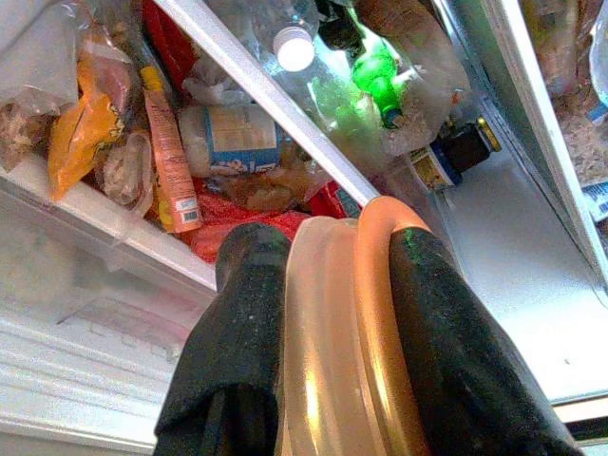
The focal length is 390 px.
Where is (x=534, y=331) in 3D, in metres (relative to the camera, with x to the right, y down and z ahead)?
(0.285, 0.132, 0.488)

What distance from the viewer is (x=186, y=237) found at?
42.5 centimetres

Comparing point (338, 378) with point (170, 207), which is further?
point (170, 207)

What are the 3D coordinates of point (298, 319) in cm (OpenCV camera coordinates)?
(-0.2, 1.8, 7.4)

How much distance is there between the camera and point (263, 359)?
0.058 m

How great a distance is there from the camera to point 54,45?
0.271 m

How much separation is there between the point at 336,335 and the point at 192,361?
0.087 feet

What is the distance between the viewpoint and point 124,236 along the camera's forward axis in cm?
37.4

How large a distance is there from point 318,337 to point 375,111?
1.754 ft

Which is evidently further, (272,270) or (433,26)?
(433,26)

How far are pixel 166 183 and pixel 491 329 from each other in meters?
0.366

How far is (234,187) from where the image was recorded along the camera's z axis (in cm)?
44.8

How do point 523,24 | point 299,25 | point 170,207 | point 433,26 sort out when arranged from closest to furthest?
point 523,24, point 299,25, point 170,207, point 433,26

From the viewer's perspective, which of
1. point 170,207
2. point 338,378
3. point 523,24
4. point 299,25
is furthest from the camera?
point 170,207

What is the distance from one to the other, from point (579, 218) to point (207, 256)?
381 millimetres

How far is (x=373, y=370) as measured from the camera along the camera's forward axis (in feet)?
0.213

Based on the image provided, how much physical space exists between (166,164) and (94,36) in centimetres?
12.2

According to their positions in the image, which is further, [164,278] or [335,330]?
[164,278]

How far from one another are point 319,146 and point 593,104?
0.655 ft

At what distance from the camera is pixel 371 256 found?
81 mm

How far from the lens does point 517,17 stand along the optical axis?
0.219 metres

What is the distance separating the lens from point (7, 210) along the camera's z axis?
34.7 cm

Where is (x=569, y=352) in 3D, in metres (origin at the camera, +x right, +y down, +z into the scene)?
(0.310, 0.150, 0.459)
